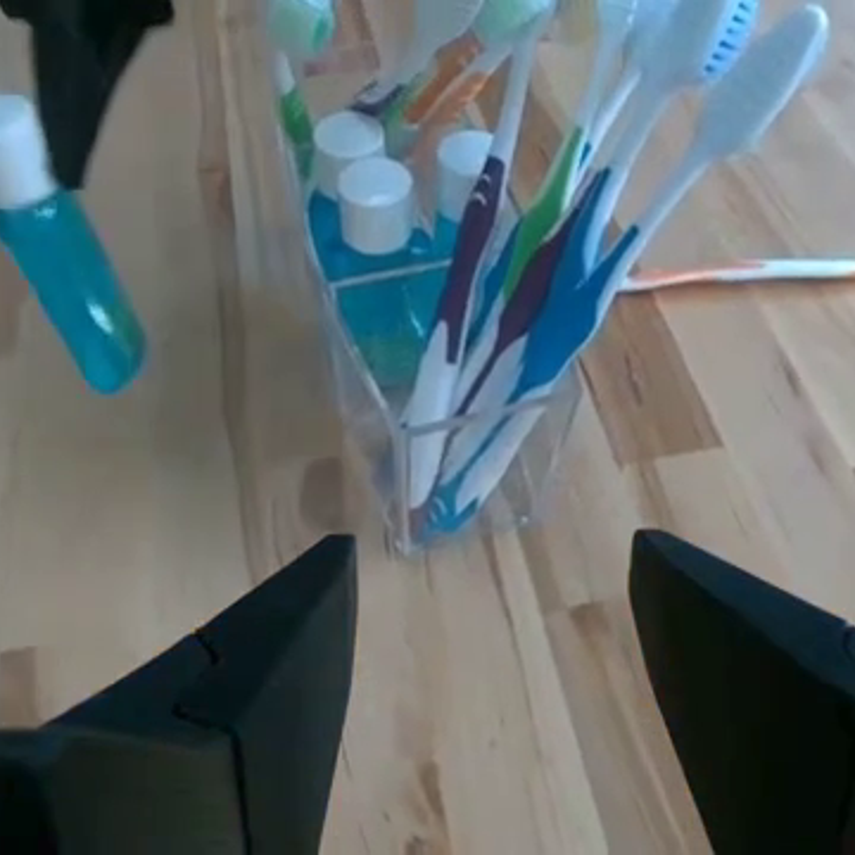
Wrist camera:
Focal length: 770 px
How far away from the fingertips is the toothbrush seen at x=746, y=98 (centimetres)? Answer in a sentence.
Measured at the fingertips, my distance to the toothbrush seen at x=746, y=98 is 11.1 cm.
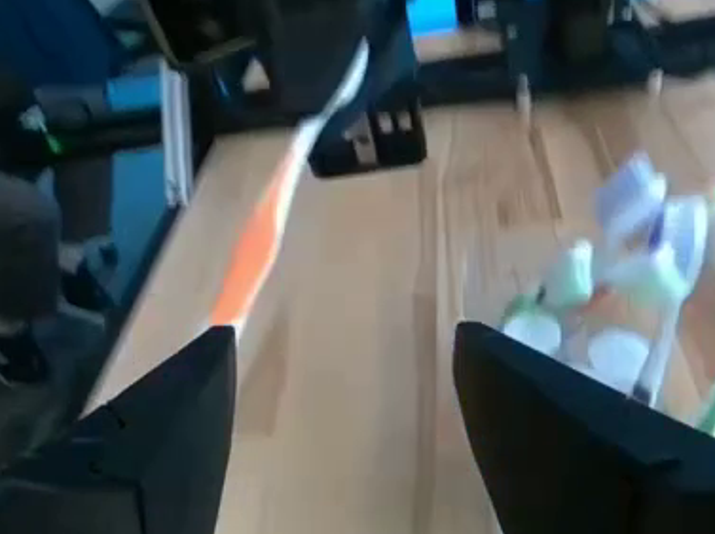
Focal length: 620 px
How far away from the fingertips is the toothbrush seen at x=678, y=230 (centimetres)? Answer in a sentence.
Measured at the fingertips, my distance to the toothbrush seen at x=678, y=230 is 14.0 cm.
